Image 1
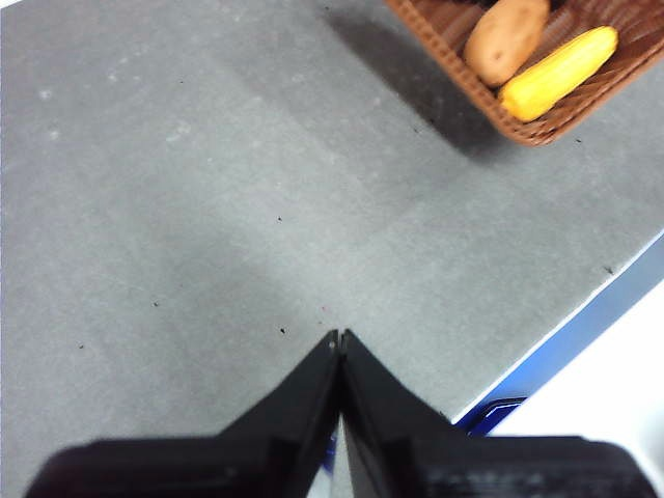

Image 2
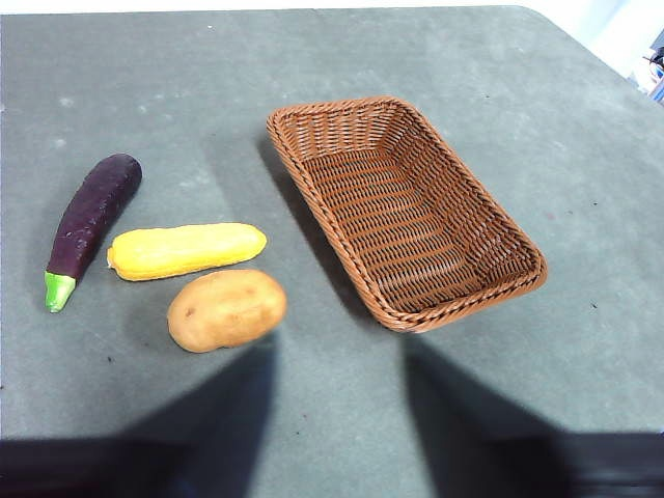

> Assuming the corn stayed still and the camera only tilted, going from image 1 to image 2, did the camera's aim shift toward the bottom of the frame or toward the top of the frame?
toward the top of the frame
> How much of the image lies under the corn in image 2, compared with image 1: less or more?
less
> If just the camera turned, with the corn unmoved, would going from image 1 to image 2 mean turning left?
no
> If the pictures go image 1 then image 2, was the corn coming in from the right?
yes
